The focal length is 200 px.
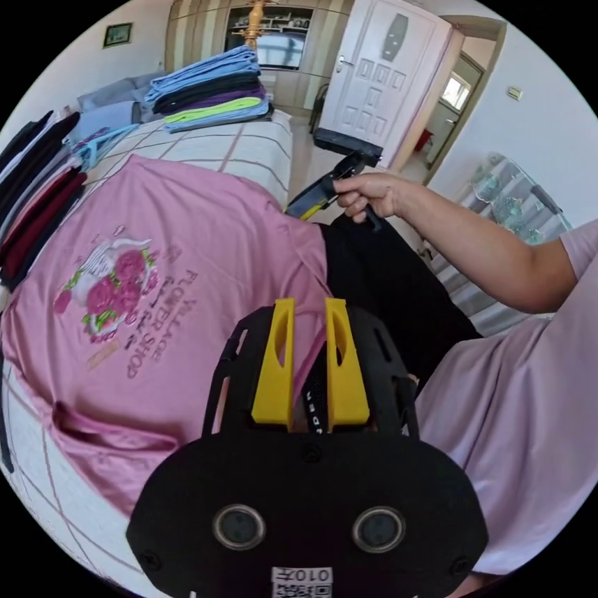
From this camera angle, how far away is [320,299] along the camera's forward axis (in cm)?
28.1

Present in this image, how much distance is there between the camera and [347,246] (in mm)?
335

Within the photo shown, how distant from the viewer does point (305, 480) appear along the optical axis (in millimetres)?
38

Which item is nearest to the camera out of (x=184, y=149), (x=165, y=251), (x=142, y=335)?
(x=142, y=335)

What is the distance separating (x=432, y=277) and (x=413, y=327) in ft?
0.431

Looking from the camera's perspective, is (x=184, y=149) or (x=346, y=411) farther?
(x=184, y=149)

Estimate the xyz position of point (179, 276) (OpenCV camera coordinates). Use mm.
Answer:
(-151, -28, 221)

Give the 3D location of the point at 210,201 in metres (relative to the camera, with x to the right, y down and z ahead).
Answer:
(-0.153, -0.168, 0.297)

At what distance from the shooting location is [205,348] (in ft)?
0.638

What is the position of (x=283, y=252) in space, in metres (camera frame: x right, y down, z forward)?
(-0.025, -0.073, 0.303)

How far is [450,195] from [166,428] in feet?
5.786

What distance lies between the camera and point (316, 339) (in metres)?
0.270

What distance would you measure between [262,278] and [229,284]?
0.051 m

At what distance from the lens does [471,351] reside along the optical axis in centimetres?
21.4

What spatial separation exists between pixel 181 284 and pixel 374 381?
23.4 cm

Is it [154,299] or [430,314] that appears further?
[430,314]

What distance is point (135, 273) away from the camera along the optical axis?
0.687 feet

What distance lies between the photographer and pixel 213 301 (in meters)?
0.221

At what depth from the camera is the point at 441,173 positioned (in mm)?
1070

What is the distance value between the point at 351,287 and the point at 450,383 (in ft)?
0.661

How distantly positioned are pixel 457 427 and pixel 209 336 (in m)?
0.297

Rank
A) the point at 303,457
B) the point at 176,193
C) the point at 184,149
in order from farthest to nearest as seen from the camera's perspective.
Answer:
the point at 184,149 > the point at 176,193 > the point at 303,457

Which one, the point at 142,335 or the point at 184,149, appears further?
the point at 184,149
